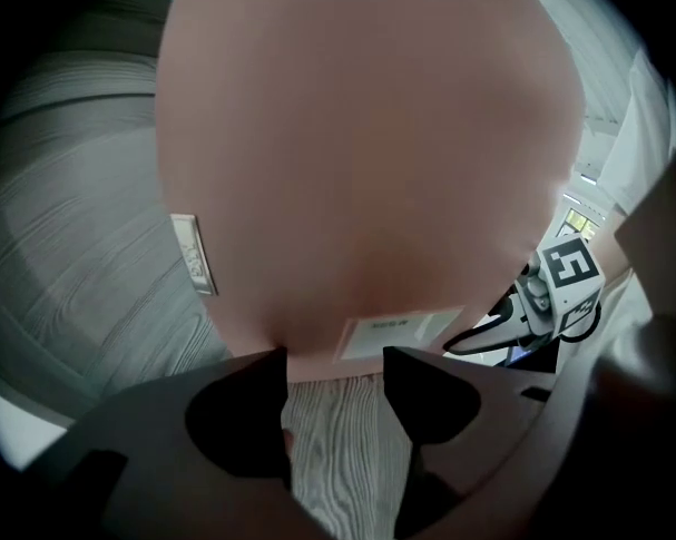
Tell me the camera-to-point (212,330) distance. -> 18.2 centimeters
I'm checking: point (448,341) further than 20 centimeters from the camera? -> No
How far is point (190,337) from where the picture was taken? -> 16.6 centimeters
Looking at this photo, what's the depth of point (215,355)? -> 16.0 centimeters
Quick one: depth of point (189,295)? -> 22.0 centimeters
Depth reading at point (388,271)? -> 5.9 centimeters
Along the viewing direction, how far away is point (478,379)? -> 3.9 centimeters
